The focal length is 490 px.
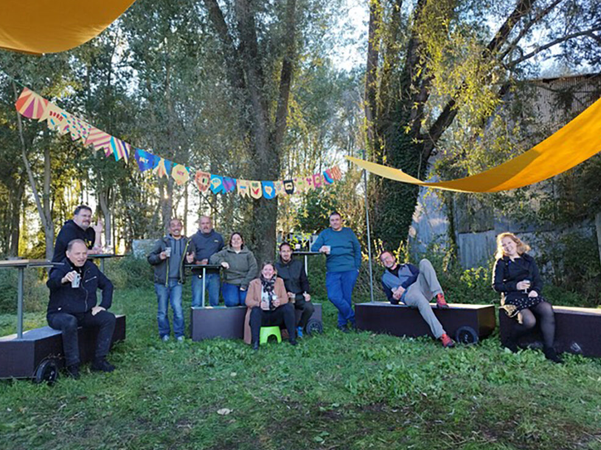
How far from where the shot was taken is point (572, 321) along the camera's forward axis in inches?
155

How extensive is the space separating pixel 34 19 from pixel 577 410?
149 inches

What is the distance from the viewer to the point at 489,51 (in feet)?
22.3

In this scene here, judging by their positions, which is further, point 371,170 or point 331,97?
point 331,97

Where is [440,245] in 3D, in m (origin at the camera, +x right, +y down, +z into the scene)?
(2.45, 0.35, 8.61)

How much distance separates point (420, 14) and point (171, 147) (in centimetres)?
495

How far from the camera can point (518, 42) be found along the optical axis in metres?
7.20

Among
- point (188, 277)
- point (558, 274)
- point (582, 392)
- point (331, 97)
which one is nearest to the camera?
point (582, 392)

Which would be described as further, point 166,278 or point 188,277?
point 188,277

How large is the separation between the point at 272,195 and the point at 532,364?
410 cm

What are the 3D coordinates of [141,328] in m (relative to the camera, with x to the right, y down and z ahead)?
(-1.90, 1.24, 5.89)

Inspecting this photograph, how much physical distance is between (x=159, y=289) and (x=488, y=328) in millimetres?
3311

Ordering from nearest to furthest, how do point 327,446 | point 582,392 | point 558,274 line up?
point 327,446 → point 582,392 → point 558,274

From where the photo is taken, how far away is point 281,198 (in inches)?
453

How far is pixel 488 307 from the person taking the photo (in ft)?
15.4

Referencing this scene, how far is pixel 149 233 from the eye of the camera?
14618 millimetres

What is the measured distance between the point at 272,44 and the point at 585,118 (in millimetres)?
6057

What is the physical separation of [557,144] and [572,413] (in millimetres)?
1985

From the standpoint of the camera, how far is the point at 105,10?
2874 mm

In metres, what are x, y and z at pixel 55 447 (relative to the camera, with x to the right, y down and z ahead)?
(-1.18, 1.07, 2.38)

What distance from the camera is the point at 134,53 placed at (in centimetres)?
1150

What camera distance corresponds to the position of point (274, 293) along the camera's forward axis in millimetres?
4942
